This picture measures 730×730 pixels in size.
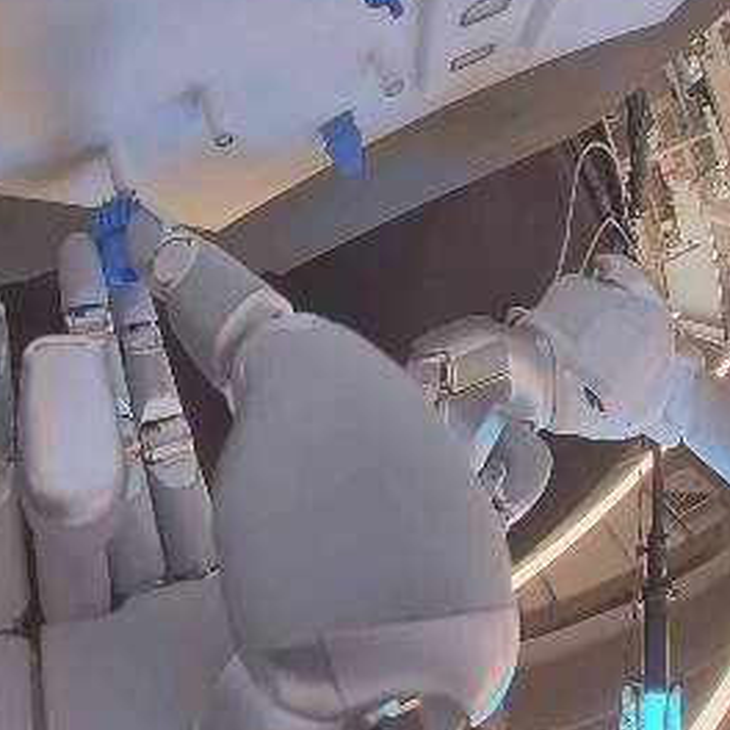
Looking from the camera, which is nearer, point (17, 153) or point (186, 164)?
point (17, 153)

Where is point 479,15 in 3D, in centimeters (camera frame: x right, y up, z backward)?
(6.2, 12.3, -14.4)

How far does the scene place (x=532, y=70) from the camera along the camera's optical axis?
0.808 feet

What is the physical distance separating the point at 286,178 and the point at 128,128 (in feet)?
0.51

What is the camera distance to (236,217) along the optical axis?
28.5 centimetres

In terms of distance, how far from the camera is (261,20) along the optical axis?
10.3cm

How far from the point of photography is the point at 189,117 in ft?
0.43

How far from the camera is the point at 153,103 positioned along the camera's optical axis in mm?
109

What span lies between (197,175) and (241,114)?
4.9cm

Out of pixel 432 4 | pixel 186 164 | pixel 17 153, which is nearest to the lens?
pixel 17 153

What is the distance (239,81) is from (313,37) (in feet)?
0.11

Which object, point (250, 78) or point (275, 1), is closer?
point (275, 1)

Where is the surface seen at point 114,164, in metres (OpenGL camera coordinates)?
(-0.091, 0.064, -0.112)

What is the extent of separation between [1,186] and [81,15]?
7.5cm

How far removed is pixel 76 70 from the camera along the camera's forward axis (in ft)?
0.24

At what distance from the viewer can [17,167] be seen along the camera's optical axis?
86 mm

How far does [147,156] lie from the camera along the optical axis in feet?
0.45

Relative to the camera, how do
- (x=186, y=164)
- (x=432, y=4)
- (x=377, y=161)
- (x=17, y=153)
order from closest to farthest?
(x=17, y=153) → (x=432, y=4) → (x=186, y=164) → (x=377, y=161)

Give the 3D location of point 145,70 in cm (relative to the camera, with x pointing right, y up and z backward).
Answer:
(-6.6, 7.9, -9.2)

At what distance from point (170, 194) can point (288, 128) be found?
0.08 m

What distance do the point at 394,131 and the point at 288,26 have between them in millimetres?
167

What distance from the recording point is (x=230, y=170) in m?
0.20

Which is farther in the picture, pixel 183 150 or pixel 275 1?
pixel 183 150
